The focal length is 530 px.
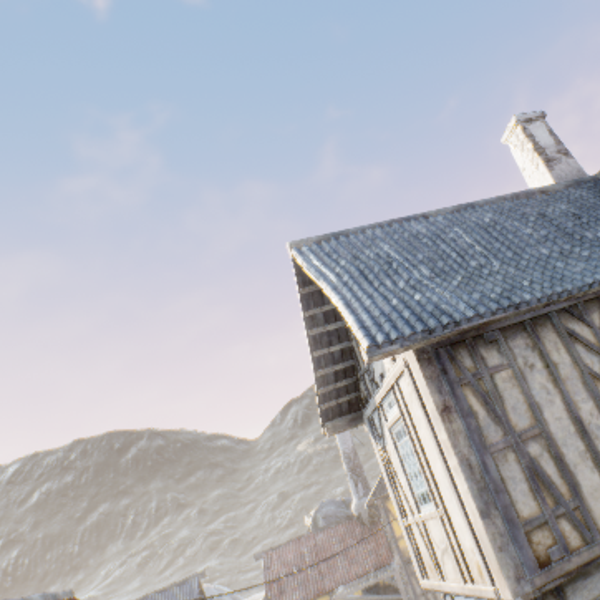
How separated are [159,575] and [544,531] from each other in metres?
92.7

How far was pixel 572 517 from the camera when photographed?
6.28 m

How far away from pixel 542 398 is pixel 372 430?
3.99 meters

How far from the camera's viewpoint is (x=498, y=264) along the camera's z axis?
8.31m

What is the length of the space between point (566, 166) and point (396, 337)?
786 centimetres

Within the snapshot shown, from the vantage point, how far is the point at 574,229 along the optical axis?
9066 mm

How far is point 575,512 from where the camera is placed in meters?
6.34

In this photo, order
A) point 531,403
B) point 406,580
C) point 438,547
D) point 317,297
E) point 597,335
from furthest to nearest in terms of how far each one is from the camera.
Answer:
point 406,580
point 317,297
point 438,547
point 597,335
point 531,403

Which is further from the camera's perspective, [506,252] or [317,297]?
[317,297]

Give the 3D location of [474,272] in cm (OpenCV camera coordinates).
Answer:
(280, -44, 812)

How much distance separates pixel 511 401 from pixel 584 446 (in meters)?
1.07

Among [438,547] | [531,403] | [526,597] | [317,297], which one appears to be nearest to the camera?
[526,597]

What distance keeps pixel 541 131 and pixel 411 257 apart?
20.0 ft

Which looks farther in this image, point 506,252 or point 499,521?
point 506,252

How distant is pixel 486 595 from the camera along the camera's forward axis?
664 centimetres

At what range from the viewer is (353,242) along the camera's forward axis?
32.1 ft

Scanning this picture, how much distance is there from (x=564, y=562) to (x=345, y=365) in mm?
5380

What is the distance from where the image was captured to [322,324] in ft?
34.3

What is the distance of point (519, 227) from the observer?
31.0 ft

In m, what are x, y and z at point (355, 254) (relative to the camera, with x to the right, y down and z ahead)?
(1.02, -0.83, 9.31)

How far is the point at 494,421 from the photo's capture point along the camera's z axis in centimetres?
674

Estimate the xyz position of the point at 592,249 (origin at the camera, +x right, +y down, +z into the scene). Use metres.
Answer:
(4.93, -0.83, 8.22)
